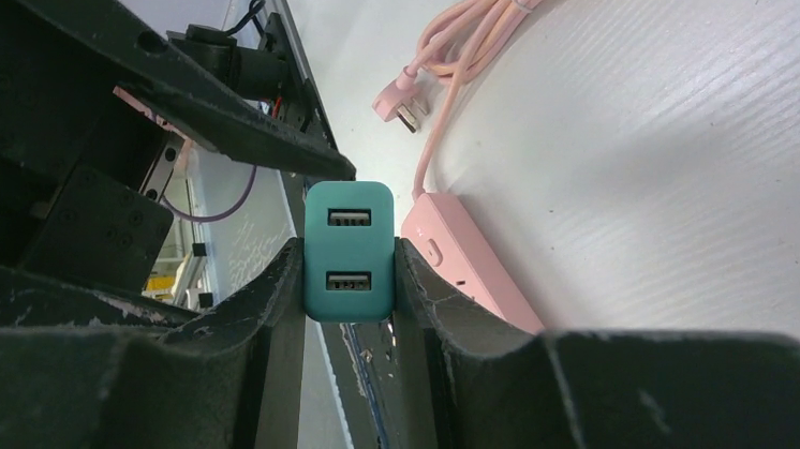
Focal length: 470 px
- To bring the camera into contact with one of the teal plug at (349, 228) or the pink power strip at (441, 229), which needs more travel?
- the pink power strip
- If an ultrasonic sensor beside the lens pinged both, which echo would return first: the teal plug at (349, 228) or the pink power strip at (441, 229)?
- the teal plug
